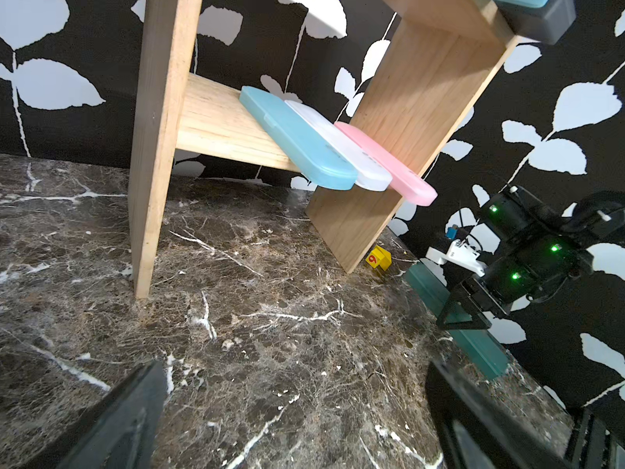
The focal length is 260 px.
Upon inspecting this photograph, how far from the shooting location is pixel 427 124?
433mm

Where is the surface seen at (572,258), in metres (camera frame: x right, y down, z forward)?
(0.328, 0.028, 0.352)

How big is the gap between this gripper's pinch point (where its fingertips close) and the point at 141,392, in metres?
0.05

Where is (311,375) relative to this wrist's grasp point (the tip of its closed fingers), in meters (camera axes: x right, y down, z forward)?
(0.002, 0.127, 0.259)

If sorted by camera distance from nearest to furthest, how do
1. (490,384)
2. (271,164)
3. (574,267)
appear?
(271,164), (574,267), (490,384)

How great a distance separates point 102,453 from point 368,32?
748 millimetres

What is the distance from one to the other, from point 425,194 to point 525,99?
0.53m

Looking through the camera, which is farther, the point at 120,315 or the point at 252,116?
the point at 252,116

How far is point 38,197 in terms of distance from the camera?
0.35m

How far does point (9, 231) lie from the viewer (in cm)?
30.1

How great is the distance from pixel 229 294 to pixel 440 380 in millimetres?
340

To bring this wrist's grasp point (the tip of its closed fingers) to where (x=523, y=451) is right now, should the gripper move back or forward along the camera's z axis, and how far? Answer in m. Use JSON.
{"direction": "back", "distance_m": 0.032}

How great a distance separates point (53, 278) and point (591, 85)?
1.01 metres

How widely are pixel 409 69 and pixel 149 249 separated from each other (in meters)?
0.48

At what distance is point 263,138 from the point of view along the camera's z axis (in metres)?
0.30

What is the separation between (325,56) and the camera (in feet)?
1.93

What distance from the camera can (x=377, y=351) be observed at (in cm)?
44.1

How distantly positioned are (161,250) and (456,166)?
2.609ft

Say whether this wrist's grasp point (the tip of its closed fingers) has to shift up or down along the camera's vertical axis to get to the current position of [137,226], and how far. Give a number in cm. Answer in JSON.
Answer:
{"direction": "up", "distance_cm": 5.7}

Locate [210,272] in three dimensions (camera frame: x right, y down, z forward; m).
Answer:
(-0.158, 0.054, 0.399)

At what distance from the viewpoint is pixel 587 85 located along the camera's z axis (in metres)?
0.60

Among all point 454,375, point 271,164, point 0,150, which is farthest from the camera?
point 0,150

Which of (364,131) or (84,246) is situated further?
(364,131)

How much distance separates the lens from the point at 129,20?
1.253 feet

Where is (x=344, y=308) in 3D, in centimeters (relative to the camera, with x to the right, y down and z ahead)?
(5.6, 12.4, 48.0)

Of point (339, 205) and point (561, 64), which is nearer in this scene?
point (339, 205)

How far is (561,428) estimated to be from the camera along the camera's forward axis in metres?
0.52
